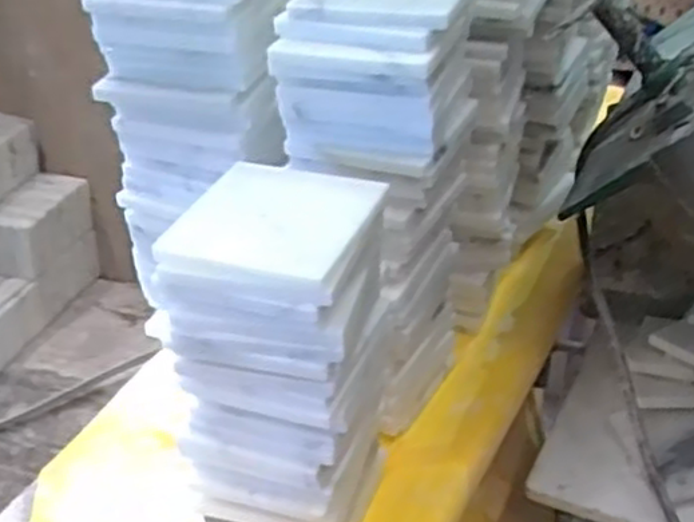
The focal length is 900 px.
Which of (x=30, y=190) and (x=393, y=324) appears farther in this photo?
(x=30, y=190)

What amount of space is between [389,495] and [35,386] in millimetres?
1115

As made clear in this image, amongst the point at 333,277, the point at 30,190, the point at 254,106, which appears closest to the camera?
the point at 333,277

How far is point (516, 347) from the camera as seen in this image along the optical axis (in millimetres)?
799

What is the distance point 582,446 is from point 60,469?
0.440 m

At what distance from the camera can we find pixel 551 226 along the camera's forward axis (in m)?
0.942

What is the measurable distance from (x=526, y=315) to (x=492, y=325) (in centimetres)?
3.5

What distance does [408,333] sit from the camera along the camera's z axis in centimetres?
65.5

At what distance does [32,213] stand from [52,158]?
0.478 ft

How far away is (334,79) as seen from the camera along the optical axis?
21.59 inches

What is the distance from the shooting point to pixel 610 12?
2.056 feet

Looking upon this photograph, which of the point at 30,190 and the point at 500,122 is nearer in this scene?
the point at 500,122

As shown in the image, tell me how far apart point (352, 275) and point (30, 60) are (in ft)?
4.631

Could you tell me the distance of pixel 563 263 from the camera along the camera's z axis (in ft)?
2.917

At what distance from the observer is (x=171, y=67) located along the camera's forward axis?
1.958 ft

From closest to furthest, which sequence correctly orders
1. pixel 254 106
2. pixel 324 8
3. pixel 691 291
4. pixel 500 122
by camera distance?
pixel 324 8 < pixel 254 106 < pixel 500 122 < pixel 691 291

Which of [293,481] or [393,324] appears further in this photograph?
[393,324]

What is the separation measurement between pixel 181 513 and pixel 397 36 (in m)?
0.391

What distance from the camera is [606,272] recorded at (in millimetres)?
886

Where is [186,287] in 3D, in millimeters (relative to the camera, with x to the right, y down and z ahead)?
(-86, 14, 492)

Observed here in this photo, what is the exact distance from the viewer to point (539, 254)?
0.905 m

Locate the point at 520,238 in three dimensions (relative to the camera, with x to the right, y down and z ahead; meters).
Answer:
(0.169, -0.021, 0.875)

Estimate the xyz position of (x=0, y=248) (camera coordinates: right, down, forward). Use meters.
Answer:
(-0.623, -0.022, 1.663)
